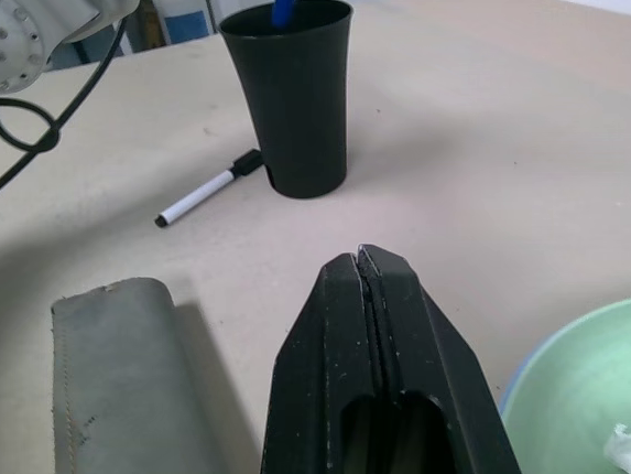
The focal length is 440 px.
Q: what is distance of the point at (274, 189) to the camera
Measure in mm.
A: 304 millimeters
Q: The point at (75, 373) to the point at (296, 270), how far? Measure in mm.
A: 118 millimeters
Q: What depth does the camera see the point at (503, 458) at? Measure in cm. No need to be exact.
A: 5 centimeters
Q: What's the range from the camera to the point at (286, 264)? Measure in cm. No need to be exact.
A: 25 centimeters
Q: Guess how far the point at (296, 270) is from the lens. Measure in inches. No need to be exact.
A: 10 inches
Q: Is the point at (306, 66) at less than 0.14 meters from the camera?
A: No
